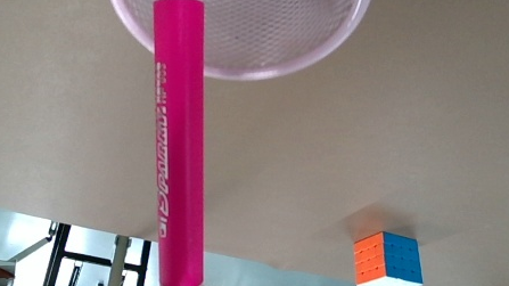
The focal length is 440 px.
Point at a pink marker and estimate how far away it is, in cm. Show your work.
Pixel: (178, 7)
Endpoints: (157, 184), (203, 184)
Span in the image = 203 - 157 = 46 px
Physical span: about 1.3 cm
Depth = focal length * physical span / span in the image = 440 * 1.3 / 46 = 12.4 cm
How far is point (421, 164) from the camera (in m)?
0.415
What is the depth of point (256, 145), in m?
0.409
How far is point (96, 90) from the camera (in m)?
0.358
